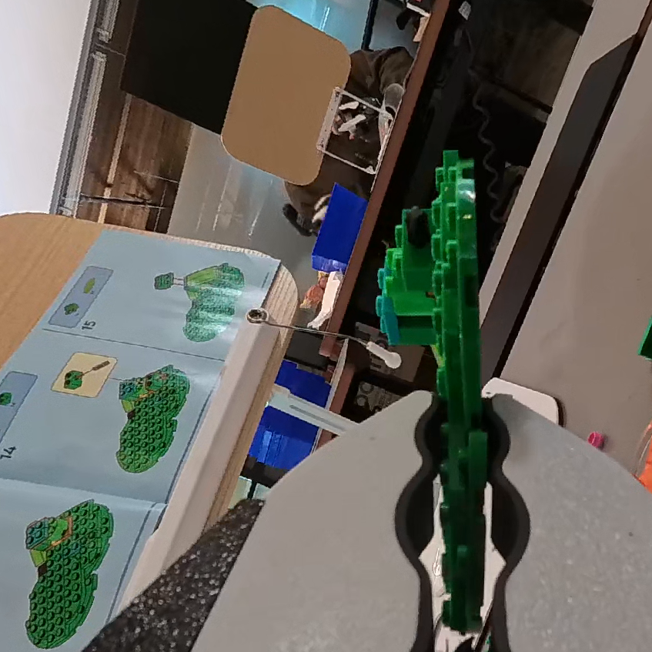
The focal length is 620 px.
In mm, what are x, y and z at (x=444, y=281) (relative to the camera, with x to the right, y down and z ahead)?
(22, -7, 109)

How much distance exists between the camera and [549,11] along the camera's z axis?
6.260 ft

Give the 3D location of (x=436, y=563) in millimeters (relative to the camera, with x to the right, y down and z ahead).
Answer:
(74, 157, 383)

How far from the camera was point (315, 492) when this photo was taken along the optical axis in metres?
0.097

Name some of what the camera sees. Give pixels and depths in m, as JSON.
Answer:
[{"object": "flat green plate", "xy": [457, 346], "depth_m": 0.107}]

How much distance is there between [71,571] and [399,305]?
0.248 metres

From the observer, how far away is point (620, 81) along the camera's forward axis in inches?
16.34

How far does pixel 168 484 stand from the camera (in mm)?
347

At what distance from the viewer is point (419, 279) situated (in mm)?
138

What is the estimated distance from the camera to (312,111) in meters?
1.679

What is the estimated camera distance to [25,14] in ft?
12.591

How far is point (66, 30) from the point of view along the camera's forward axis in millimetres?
3845
